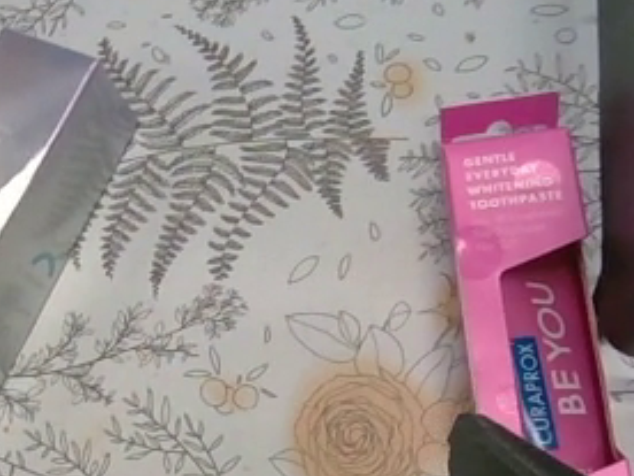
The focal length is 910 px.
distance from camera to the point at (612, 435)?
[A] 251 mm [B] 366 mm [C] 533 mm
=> [A] 251 mm
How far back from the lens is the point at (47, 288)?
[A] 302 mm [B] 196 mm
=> [A] 302 mm
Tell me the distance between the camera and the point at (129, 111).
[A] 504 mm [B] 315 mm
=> [B] 315 mm
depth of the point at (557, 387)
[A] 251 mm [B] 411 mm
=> [A] 251 mm
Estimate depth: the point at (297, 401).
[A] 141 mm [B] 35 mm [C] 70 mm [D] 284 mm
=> [D] 284 mm
